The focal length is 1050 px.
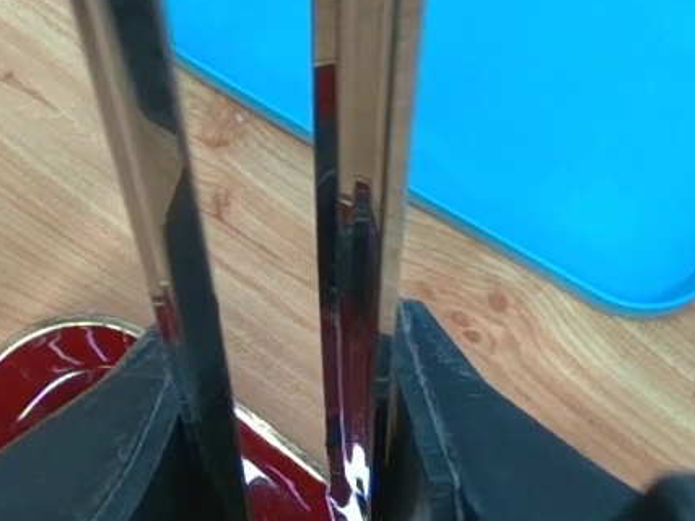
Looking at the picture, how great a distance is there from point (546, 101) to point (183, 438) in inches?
8.14

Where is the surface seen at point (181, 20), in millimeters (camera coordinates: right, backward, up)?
(-49, -303, 70)

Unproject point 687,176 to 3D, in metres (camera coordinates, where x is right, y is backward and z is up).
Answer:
(0.089, -0.281, 0.022)

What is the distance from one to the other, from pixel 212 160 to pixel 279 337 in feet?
0.179

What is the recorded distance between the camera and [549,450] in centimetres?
9.3

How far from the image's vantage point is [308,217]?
0.284 m

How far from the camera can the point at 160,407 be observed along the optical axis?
102 millimetres

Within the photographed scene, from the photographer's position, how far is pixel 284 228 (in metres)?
0.283

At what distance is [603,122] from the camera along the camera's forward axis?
0.941 ft

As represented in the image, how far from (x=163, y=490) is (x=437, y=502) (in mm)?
28

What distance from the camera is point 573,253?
0.276m

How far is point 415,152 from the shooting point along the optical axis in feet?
0.938

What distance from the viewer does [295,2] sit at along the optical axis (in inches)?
11.88

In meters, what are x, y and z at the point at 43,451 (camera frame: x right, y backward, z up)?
(-0.026, -0.090, -0.016)

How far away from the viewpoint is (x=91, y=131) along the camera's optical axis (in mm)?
294
